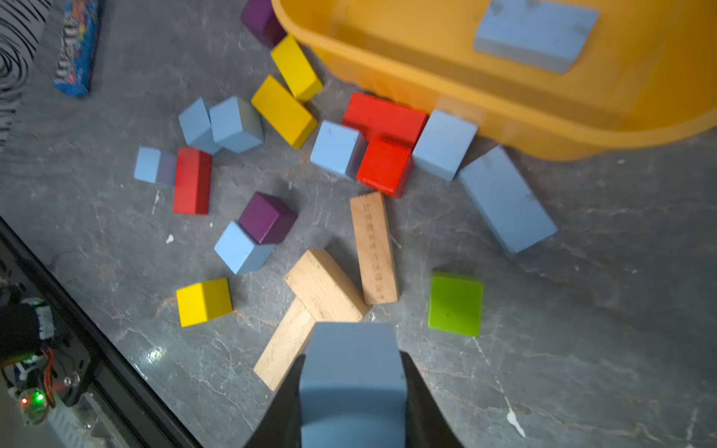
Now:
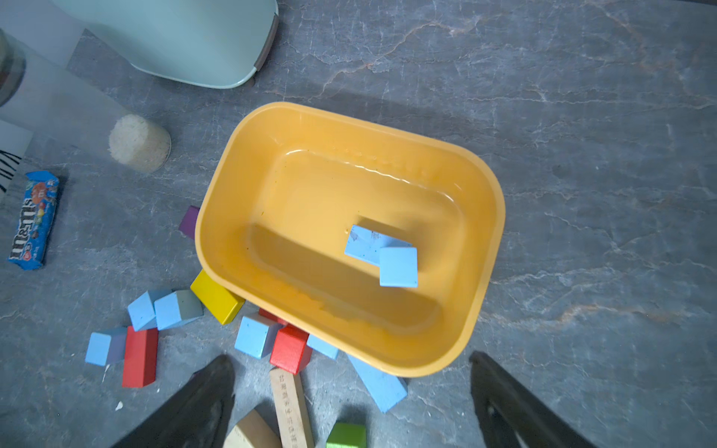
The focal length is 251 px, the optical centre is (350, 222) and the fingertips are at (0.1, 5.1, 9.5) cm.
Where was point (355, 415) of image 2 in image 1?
[461, 263]
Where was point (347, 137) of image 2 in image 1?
out of view
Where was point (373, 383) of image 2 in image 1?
[505, 214]
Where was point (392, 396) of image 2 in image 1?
[534, 232]
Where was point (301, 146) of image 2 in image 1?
out of view
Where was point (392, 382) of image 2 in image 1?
[536, 214]
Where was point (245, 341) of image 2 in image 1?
[325, 153]
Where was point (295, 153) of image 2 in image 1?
out of view
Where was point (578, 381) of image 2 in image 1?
out of view
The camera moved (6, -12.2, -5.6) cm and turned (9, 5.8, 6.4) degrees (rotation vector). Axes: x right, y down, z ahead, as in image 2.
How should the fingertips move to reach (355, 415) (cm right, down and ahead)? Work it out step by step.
Same point in image 1: (461, 263)
Lens distortion: small, but non-square pixels can throw off triangulation
Depth ≈ 23.7 cm
Right of the camera ≈ 0.5 cm
Down from the camera ≈ 17.0 cm
Offset = (right, down, depth) - fingertips = (0.5, 17.0, 23.7) - (0.1, 5.1, 9.5) = (0.4, 11.9, 14.2) cm
Is that point where the fingertips would close? no
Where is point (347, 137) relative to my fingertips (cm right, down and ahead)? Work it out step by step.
Same point in image 1: out of view, so can't triangulate
Depth ≈ 23.5 cm
Right of the camera ≈ -0.3 cm
Down from the camera ≈ -7.4 cm
Offset = (right, down, depth) - fingertips = (-0.3, -7.4, 23.5) - (0.1, 5.1, 9.5) = (-0.4, -12.5, 14.0) cm
Is that point where the fingertips would close? no
